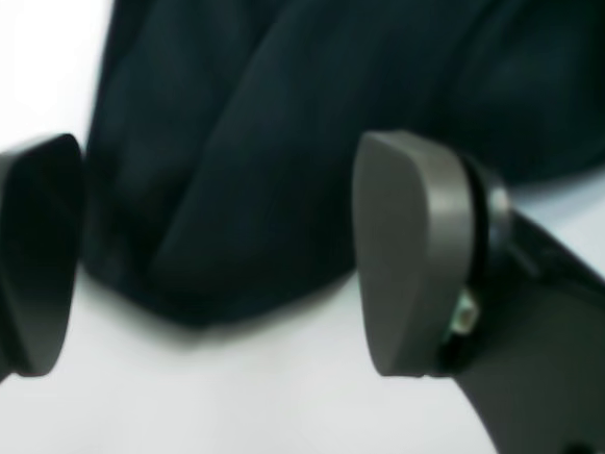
Depth comparison of the surface at (324, 132) and the surface at (128, 102): the farther is the surface at (128, 102).
Depth comparison of the surface at (568, 89) and the surface at (296, 111): the farther is the surface at (296, 111).
Depth comparison of the surface at (167, 160) and the surface at (119, 357): the farther is the surface at (119, 357).
Between the surface at (296, 111) and the surface at (568, 89), the distance is 78 mm.
The surface at (349, 292) has a depth from the camera of 227 mm.
Taking depth into account, the surface at (324, 132) and the surface at (128, 102) are 113 mm apart.
